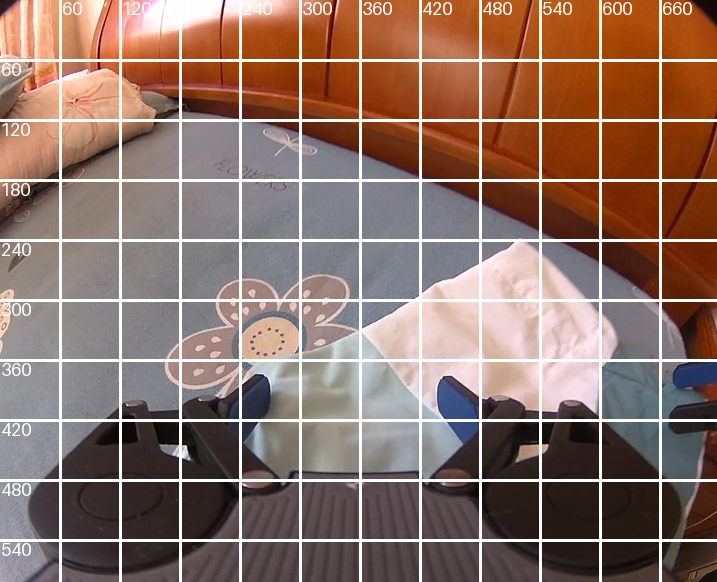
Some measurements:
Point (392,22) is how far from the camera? Roughly 331 mm.
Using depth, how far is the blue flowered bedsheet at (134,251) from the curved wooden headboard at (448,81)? Roughly 443 mm.
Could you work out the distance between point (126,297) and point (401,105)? Roughly 423 mm.
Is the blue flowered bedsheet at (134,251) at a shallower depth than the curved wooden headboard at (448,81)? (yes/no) Yes.
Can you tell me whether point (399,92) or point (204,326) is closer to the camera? Point (204,326).
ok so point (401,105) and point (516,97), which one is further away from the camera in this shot Point (401,105).
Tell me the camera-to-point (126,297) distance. Roughly 272 mm.
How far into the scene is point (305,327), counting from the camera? Roughly 271 mm.
